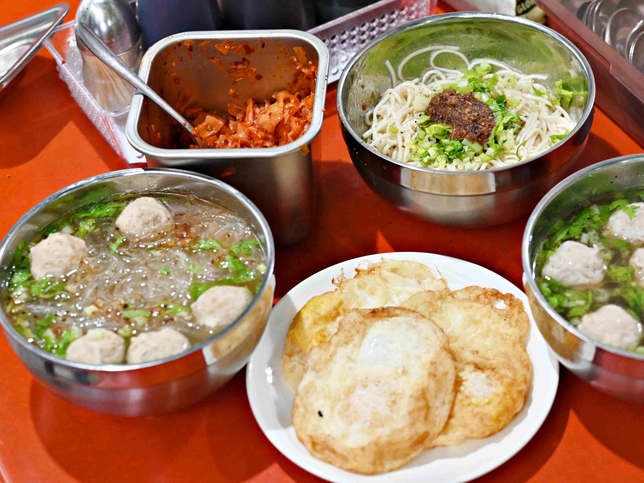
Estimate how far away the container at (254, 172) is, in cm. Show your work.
Endpoints: (283, 30), (283, 245)
Real size ≈ 14.6 cm
Size in pixels = 245 - 30 = 215 px
Focal length ≈ 1550 px
Depth = focal length · real size / size in pixels = 1550 · 14.6 / 215 = 105.3 cm
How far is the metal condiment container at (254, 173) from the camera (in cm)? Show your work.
Endpoints: (281, 30), (281, 245)
Real size ≈ 14.6 cm
Size in pixels = 245 - 30 = 215 px
Depth = focal length · real size / size in pixels = 1550 · 14.6 / 215 = 105.3 cm
